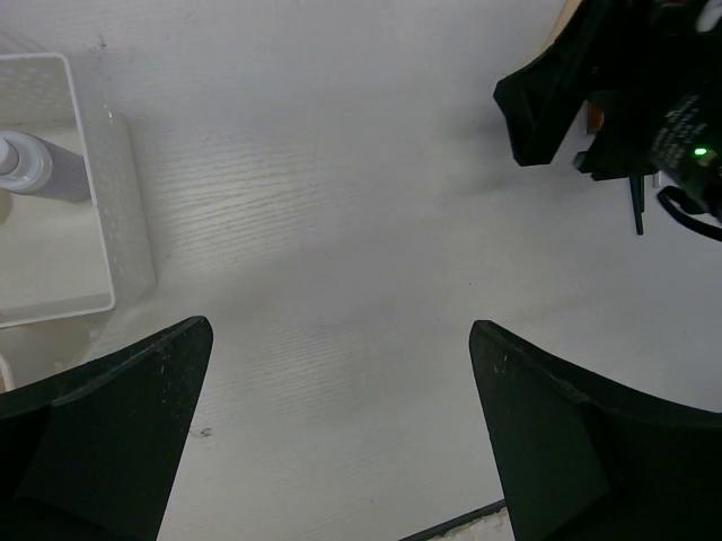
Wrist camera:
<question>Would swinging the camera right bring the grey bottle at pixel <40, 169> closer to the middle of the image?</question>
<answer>No.</answer>
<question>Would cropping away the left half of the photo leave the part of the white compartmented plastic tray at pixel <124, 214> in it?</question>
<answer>No.</answer>
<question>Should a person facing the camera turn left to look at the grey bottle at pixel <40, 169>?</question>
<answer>No.</answer>
